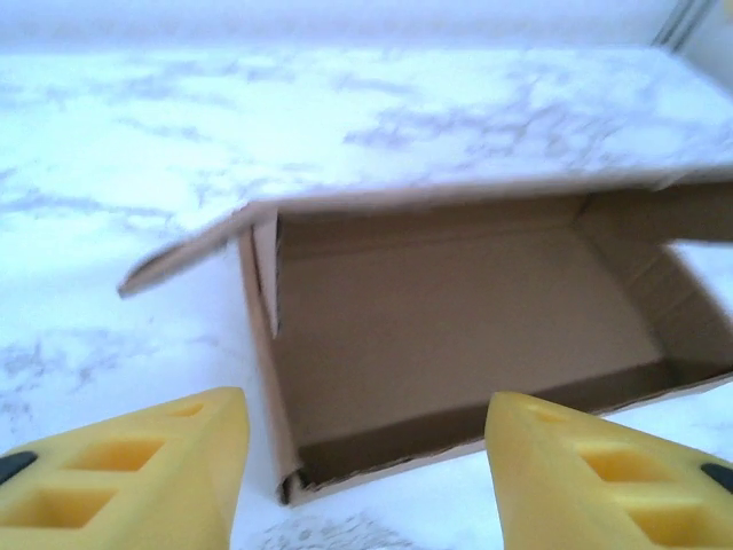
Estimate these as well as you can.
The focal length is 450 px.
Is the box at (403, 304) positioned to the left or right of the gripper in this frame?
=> right
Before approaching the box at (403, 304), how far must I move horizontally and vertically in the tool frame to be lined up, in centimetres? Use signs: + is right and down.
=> (2, 10)
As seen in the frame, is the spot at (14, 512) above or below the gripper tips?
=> below
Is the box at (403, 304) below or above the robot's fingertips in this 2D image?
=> above
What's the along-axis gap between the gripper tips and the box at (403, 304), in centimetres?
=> 19
